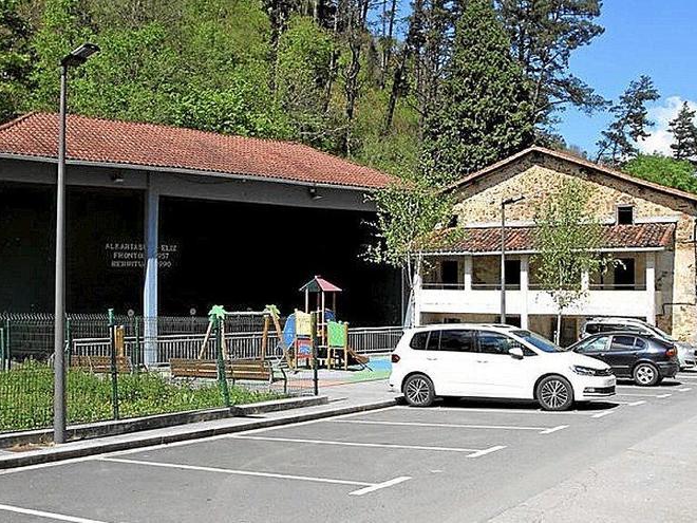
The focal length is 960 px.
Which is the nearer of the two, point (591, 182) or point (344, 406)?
point (344, 406)

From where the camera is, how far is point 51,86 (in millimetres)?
47875

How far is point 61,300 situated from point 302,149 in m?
28.3

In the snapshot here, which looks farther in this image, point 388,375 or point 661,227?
point 661,227

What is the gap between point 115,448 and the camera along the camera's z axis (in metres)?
13.8

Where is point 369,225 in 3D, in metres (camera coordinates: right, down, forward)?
(0.88, -1.53, 41.13)

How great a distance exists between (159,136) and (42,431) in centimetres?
2263

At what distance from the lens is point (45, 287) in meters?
35.2

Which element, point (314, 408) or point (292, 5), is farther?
point (292, 5)

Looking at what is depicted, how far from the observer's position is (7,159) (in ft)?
90.1

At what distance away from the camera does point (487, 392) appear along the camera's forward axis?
753 inches

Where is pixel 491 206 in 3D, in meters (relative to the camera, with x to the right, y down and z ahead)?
(6.69, -2.57, 44.83)

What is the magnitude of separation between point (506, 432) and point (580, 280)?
2347 centimetres

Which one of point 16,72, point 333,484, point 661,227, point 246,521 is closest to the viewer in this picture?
point 246,521

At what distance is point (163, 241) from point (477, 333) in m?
23.8

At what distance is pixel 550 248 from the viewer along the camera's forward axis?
37487mm

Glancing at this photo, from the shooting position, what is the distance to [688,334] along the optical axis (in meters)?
39.1

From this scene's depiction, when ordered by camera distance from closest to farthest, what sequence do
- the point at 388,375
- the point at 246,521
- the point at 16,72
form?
the point at 246,521 → the point at 388,375 → the point at 16,72

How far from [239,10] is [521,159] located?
39448mm

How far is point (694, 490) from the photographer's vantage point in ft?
33.4

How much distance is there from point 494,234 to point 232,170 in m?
15.1

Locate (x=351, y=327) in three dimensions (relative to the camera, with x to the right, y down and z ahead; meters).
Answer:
(0.12, 2.89, 42.54)

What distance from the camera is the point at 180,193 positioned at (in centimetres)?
3193
